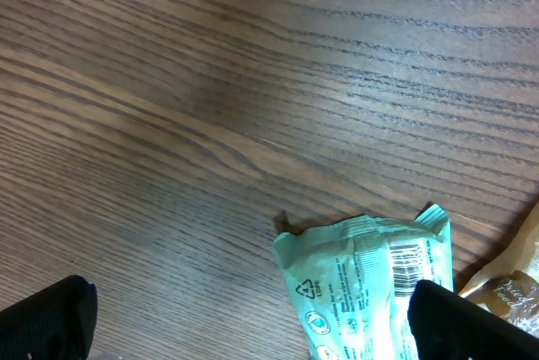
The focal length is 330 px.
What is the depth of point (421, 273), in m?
0.144
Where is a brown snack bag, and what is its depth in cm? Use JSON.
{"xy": [515, 288], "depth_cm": 14.3}
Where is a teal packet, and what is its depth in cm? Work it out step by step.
Location: (355, 263)
Opposite edges: (293, 302), (451, 278)
Apparent span = √((451 − 293)² + (302 − 278)²) = 160 px
True span ≈ 7.3 cm
Depth = focal length × true span / apparent span = 330 × 7.3 / 160 = 15.1 cm
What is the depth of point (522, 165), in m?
0.146
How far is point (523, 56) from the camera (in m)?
0.134
